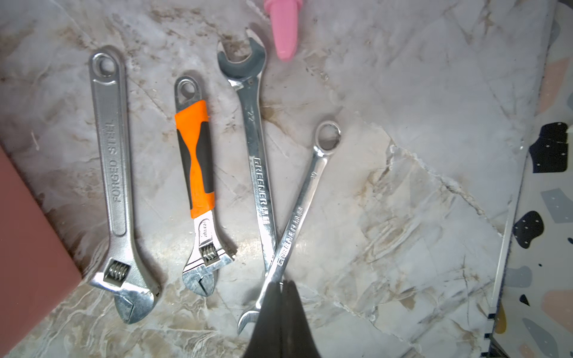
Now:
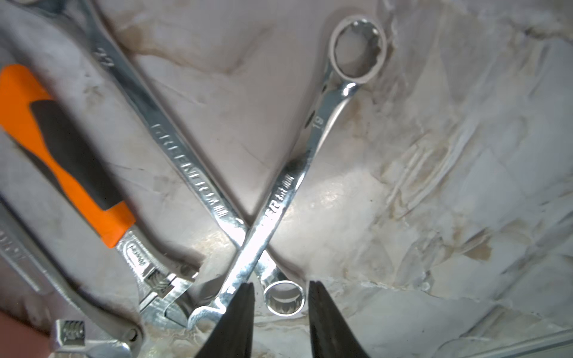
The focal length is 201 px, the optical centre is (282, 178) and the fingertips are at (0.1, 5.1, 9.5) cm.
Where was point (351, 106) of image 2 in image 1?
[361, 188]
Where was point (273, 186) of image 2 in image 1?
[292, 213]
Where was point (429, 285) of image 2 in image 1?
[375, 318]
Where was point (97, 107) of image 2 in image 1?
[228, 134]
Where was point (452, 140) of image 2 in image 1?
[406, 226]
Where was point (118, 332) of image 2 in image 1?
[149, 285]
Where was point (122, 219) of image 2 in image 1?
[211, 202]
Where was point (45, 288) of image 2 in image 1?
[120, 229]
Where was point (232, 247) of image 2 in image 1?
[260, 246]
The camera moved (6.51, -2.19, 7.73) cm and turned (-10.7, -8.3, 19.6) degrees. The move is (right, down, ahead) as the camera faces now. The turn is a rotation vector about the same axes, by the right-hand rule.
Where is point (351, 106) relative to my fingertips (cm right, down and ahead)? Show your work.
In image 1: (361, 188)
Lens distortion: small
With the camera's turn undone = (361, 188) rotated by (10.7, 8.3, -19.6) degrees = (391, 115)
Parallax in x = 391 − 351 = 40 px
Pixels from centre = 391 − 282 = 109 px
Depth = (focal length × move right − pixels from centre × move ahead) ÷ parallax = (201 × 6.51 − 109 × 7.73) ÷ 40 = (1308.51 − 842.57) ÷ 40 = 465.94 ÷ 40 = 11.6 cm
Right of the camera ≈ 4.0 cm
Down from the camera ≈ -3.9 cm
From the fingertips = (right, down, depth) − fingertips = (4.0, -3.9, 11.6) − (0.1, 5.1, 9.5) = (3.9, -9.0, 2.1) cm
Between the fingers? no
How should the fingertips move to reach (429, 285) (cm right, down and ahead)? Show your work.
In image 1: (375, 318)
Lens distortion: small, but non-square pixels can throw off triangulation
Estimated depth ≈ 16.5 cm
Right of the camera ≈ 12.1 cm
Down from the camera ≈ 8.3 cm
From the fingertips = (right, down, depth) − fingertips = (12.1, 8.3, 16.5) − (0.1, 5.1, 9.5) = (12.0, 3.2, 7.0) cm
Between the fingers? no
